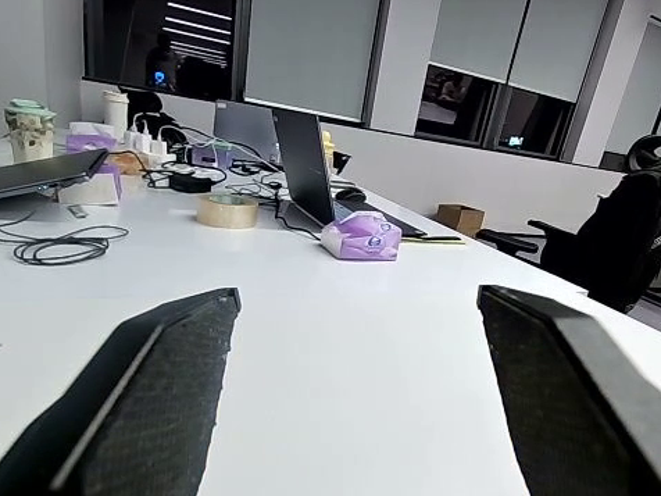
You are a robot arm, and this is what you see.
The surface at (43, 113) is how far from the camera?
=> 90.2 cm.
What depth would a depth sensor at the camera report for the surface at (588, 348)?
=> 6.3 cm.
Find the depth of the surface at (204, 360).
=> 8.2 cm.
